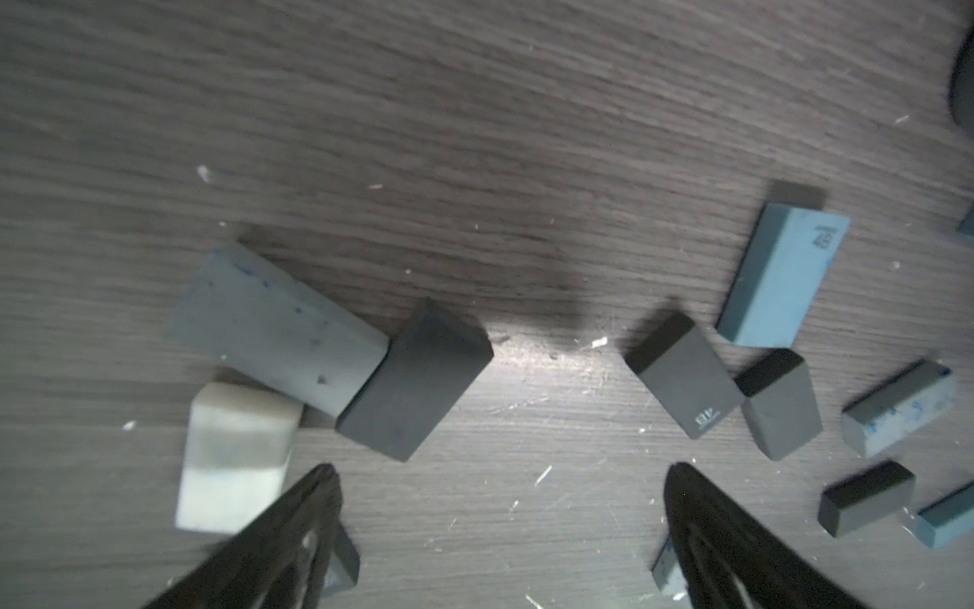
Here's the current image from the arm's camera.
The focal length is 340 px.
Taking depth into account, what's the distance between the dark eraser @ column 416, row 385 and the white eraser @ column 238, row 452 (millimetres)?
about 52 mm
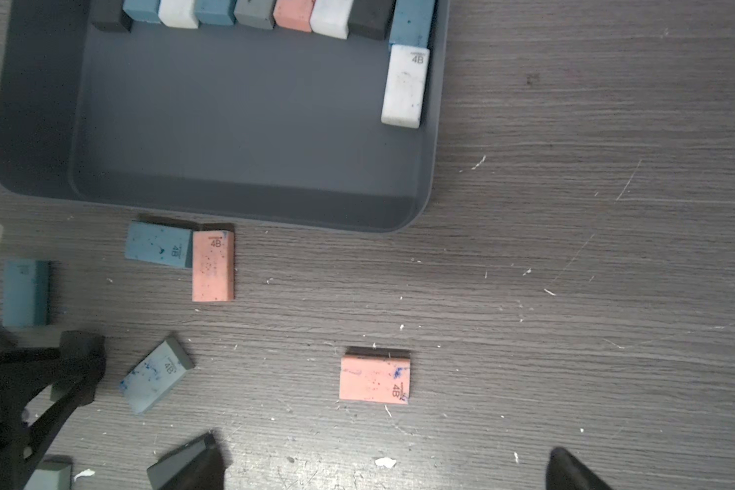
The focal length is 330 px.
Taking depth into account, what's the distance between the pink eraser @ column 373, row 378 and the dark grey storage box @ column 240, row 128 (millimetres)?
about 183 mm
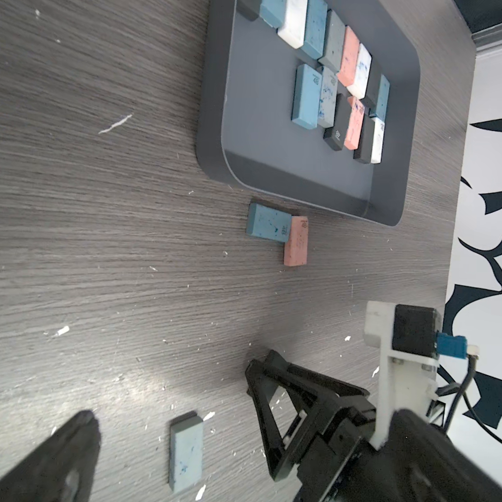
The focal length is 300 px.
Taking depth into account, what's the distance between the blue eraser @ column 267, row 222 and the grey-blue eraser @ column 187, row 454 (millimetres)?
about 181 mm
